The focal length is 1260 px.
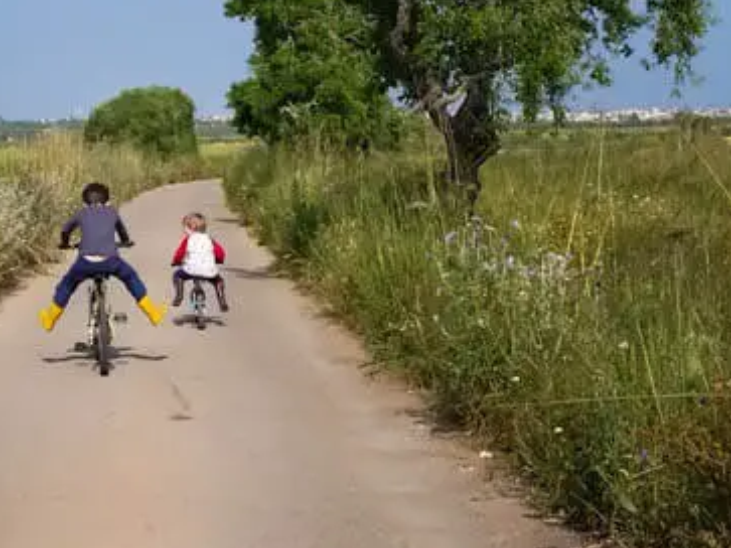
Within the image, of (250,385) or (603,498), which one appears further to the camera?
(250,385)

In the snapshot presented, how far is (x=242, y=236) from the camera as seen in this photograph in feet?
86.6

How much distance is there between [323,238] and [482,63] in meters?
3.19

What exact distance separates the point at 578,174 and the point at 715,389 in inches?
381

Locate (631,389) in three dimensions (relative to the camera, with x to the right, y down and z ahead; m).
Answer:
(1.25, 0.55, 5.97)

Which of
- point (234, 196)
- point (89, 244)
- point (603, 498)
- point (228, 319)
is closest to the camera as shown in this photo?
point (603, 498)

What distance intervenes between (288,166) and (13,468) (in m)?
19.3

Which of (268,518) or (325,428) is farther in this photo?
(325,428)

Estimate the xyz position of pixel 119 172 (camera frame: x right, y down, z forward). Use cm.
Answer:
(-805, -333, 4140)

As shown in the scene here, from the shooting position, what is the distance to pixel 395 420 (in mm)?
8848

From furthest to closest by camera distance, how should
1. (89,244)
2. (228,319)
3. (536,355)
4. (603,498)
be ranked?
(228,319), (89,244), (536,355), (603,498)

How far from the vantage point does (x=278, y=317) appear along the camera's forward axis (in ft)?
46.7

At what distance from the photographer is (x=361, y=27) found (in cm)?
1574

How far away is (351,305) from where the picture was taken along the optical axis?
13.1 meters

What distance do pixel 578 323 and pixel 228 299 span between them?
29.7 ft

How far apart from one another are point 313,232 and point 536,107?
15.1 ft

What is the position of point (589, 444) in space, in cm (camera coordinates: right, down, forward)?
(108, 82, 611)

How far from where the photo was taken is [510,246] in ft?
33.1

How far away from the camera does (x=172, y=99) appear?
74.2 m

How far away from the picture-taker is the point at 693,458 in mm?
4984

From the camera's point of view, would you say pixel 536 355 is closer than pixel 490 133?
Yes

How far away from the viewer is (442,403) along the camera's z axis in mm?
8775

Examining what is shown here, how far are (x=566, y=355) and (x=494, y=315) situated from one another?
1.25m
